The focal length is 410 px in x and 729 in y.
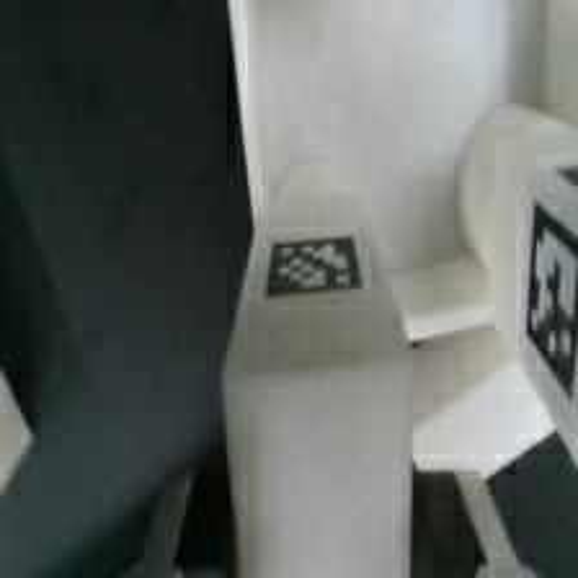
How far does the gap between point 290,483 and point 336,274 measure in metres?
0.025

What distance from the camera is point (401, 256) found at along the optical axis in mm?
152

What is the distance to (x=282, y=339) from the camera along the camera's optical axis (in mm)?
65

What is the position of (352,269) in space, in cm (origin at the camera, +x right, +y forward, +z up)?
(1.2, 7.9, 0.2)

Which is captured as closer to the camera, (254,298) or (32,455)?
(254,298)

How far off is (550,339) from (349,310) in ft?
0.186

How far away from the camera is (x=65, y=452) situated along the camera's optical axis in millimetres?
180

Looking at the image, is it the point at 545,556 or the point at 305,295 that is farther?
the point at 545,556

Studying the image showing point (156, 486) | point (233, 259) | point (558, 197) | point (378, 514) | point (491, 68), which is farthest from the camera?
point (156, 486)

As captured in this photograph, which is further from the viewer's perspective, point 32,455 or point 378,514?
point 32,455

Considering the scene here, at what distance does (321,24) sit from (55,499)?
164 mm

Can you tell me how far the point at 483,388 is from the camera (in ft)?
0.436

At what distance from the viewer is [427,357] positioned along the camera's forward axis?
149 millimetres

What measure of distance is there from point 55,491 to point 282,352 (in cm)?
16.8

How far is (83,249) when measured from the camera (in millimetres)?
161

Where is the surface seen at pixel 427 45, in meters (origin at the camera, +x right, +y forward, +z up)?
(0.045, 0.138, 0.045)

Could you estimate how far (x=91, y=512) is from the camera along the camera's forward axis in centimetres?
18.6

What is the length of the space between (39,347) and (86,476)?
1.49 inches

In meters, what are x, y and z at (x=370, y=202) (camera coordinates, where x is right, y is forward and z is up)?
(0.028, 0.149, 0.017)

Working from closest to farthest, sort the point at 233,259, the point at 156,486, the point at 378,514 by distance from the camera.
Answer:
the point at 378,514 → the point at 233,259 → the point at 156,486

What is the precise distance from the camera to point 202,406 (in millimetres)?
172

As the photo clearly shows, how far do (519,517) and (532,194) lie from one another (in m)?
0.108

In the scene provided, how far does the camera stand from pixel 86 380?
6.79 inches
